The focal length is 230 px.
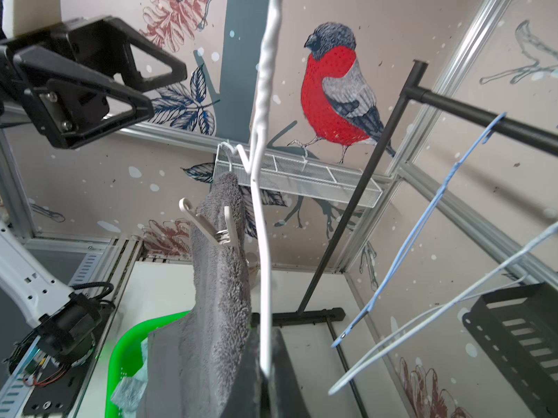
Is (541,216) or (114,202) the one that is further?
(114,202)

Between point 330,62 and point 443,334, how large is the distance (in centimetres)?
65.7

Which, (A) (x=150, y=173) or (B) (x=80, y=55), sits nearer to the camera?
(B) (x=80, y=55)

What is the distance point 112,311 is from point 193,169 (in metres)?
0.385

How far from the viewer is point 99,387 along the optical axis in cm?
44.3

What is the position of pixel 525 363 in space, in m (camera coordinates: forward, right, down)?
(0.316, 0.309, 0.181)

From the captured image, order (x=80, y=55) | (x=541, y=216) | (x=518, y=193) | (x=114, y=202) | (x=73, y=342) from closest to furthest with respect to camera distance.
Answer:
(x=80, y=55)
(x=73, y=342)
(x=541, y=216)
(x=518, y=193)
(x=114, y=202)

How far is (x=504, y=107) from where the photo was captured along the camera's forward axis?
0.516 meters

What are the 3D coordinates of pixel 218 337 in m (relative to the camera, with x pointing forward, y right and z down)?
(0.167, -0.044, 0.086)

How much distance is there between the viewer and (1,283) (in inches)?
13.86

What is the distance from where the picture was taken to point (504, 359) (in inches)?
13.48

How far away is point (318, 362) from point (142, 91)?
658mm

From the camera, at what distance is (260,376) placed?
0.073 metres

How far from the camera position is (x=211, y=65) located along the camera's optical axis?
0.512 meters

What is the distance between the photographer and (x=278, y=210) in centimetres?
76.9

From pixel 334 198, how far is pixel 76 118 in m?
0.563

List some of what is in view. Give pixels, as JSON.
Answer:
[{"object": "wire", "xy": [265, 361]}]

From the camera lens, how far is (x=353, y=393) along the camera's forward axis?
580 millimetres
